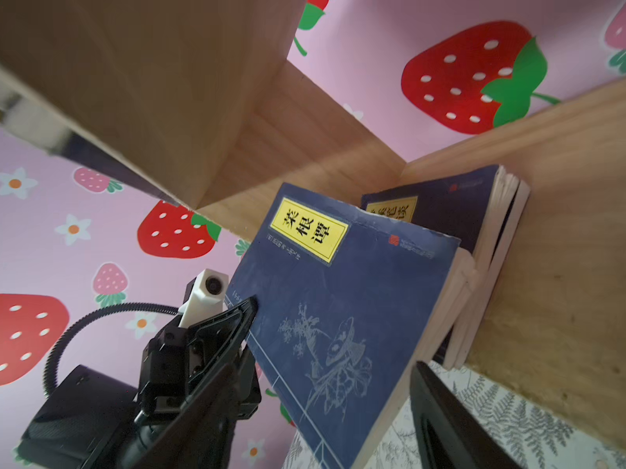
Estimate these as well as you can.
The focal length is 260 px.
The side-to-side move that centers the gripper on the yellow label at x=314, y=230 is 6 millimeters to the left.
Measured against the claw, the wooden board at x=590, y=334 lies right.
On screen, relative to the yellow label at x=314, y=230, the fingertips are lower.
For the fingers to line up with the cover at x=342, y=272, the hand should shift 14 millimeters to the right.
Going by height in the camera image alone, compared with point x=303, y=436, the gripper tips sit higher.
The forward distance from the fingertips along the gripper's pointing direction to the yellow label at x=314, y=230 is 122 millimeters.
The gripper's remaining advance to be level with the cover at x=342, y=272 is 79 millimeters.
